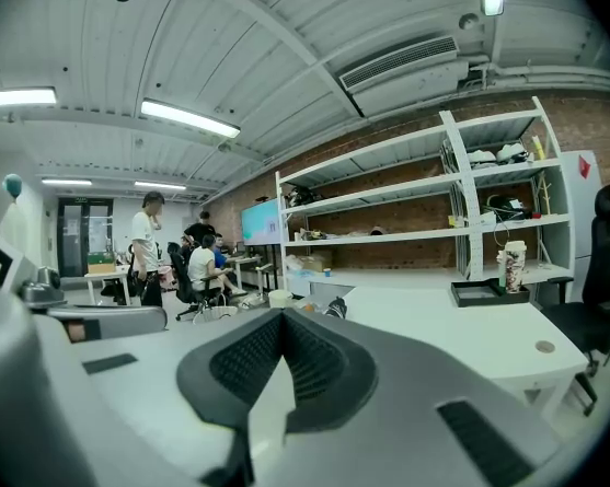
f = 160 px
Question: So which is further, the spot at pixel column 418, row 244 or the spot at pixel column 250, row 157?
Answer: Looks like the spot at pixel column 250, row 157.

